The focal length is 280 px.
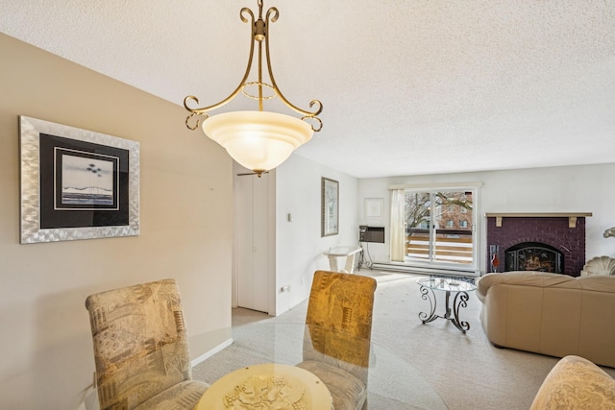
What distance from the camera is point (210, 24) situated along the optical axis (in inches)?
53.6

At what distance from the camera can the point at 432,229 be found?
6418 mm

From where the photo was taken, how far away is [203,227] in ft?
8.54

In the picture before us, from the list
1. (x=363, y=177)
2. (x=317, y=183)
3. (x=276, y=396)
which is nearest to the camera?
(x=276, y=396)

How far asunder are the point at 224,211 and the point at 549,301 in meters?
3.30

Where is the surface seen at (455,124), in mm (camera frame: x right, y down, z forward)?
(1512, -822, 2816)

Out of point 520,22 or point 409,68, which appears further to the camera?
point 409,68

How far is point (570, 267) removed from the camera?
4984mm

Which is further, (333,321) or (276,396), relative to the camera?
(333,321)

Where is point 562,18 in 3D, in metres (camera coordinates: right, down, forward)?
(1.19, -0.87, 1.29)

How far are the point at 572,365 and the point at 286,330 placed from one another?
8.41 ft

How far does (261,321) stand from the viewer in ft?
11.8

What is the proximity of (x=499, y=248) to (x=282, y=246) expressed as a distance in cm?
449

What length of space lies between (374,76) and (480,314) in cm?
338

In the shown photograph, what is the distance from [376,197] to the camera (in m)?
6.87

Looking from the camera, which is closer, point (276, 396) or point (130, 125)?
point (276, 396)

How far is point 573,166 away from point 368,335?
587cm

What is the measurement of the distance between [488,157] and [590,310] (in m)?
2.60

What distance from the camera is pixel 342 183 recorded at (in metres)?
6.07

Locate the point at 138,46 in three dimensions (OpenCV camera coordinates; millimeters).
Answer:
(-949, -892, 1556)

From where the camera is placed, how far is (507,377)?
238 centimetres

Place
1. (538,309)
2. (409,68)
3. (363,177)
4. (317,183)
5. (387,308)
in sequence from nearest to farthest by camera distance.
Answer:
(409,68) → (538,309) → (387,308) → (317,183) → (363,177)

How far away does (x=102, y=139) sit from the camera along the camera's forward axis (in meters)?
1.84
